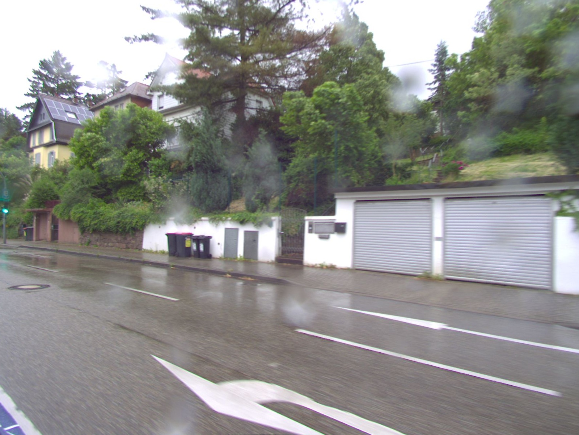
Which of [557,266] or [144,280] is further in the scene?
[144,280]

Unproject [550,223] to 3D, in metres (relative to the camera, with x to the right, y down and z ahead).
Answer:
(5.97, 0.13, 8.66)

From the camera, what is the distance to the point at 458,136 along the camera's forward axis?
3276 cm

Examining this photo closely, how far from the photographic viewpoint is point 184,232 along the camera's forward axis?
53.7ft

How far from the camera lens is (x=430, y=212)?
33.6 feet

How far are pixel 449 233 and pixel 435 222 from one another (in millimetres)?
455

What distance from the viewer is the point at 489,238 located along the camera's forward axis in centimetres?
938

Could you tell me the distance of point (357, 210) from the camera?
456 inches

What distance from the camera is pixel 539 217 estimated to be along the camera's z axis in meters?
8.78

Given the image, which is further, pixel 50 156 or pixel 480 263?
pixel 50 156

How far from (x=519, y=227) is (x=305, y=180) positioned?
29.4 ft

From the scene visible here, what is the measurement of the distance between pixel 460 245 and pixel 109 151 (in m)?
22.9

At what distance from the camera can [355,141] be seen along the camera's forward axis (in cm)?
1538

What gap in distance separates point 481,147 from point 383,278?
1450 centimetres

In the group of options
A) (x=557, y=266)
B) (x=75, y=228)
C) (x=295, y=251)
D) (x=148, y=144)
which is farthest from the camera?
(x=148, y=144)

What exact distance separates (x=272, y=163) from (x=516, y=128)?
49.7 ft

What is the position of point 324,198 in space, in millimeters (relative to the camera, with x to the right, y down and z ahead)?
(1613, -866, 17056)

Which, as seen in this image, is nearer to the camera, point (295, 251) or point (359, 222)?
point (359, 222)

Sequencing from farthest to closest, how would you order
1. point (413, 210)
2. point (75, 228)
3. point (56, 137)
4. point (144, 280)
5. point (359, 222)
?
1. point (56, 137)
2. point (75, 228)
3. point (144, 280)
4. point (359, 222)
5. point (413, 210)

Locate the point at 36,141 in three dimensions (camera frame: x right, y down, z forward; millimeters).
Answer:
(-35353, -10360, 48397)

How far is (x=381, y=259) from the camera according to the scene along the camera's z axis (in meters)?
11.1

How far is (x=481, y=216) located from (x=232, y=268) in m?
7.56

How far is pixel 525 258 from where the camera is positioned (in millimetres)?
8914
